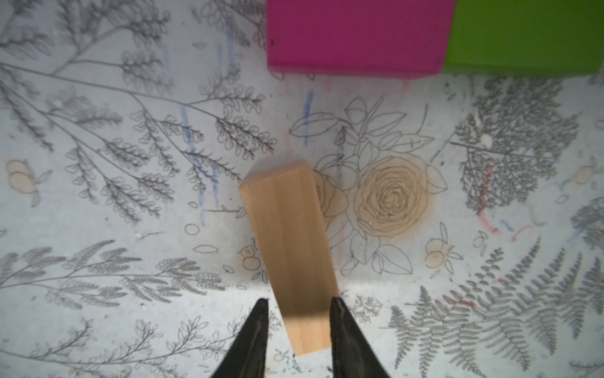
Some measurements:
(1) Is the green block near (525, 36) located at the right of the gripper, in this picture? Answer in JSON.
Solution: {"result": true}
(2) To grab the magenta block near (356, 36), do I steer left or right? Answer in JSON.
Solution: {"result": "right"}
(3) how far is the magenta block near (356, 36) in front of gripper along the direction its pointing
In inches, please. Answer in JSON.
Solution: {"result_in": 0.8}
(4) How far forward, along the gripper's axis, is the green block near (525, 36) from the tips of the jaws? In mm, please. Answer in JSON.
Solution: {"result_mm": 26}
